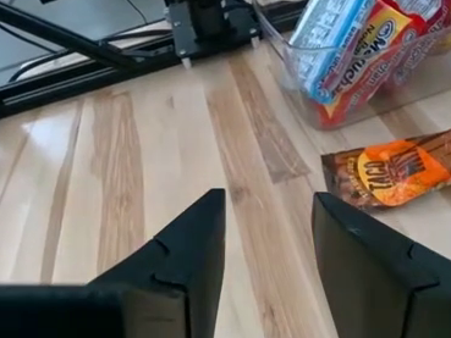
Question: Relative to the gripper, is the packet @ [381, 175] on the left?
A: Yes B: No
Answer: B

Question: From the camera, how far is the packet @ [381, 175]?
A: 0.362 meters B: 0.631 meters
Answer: A

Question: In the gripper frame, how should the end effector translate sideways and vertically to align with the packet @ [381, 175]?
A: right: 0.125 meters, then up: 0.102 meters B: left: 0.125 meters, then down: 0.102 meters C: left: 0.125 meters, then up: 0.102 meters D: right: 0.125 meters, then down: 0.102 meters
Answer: D

